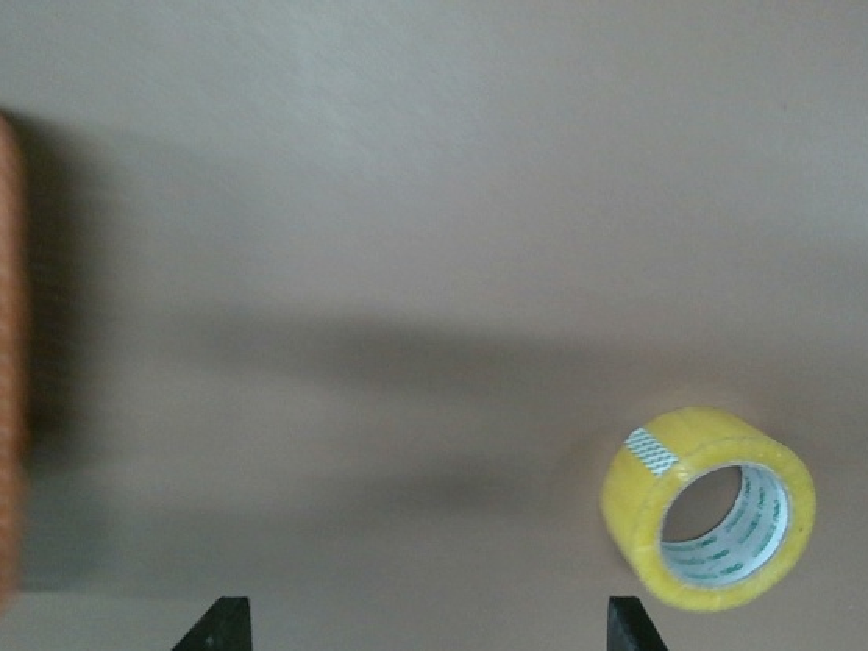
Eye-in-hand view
Where would you grab the tape, its left or right side, to pull it out toward the nearest side edge of the image? Answer in JSON.
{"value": "right"}
Suppose the lens faces south horizontally: is the tape more to the west or east of the image centre? Answer in JSON.
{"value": "west"}
